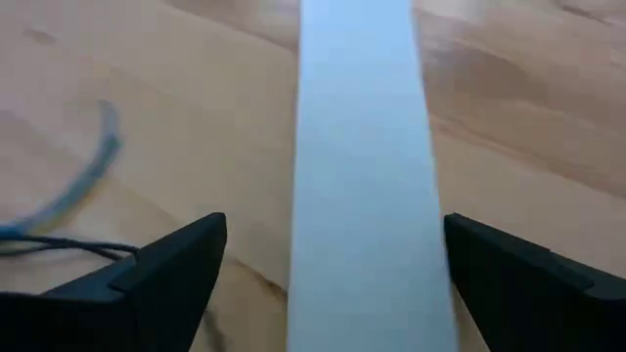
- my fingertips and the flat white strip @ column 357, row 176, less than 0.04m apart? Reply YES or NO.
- YES.
